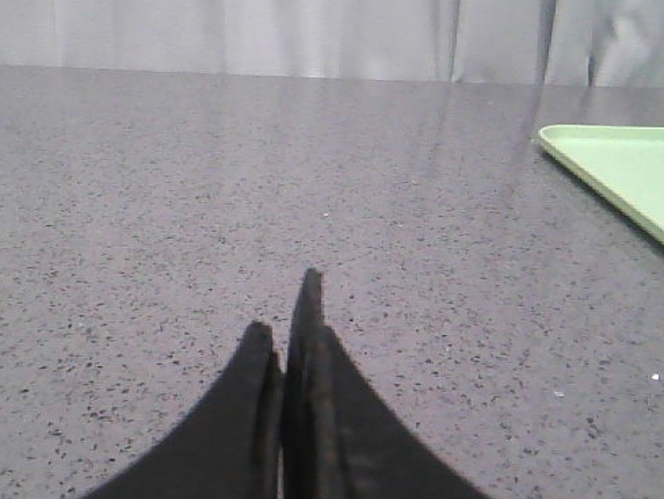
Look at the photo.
How far does point (161,393) lie from the point of view of this shot (centimeters)? Leave out the unit.
Answer: 23.9
For this photo, is point (400,183) or point (148,391) closer to the camera?
Answer: point (148,391)
Estimate the distance between the camera and point (129,411). Measure in centimeters. Leave out the unit.
Answer: 22.9
Does point (651,388) sit beyond the 54 centimetres mark from the camera? Reply YES or NO.
Answer: NO.
What's the depth of point (374,273) in this frame (centimeters)? Leave out the unit.
Answer: 33.1
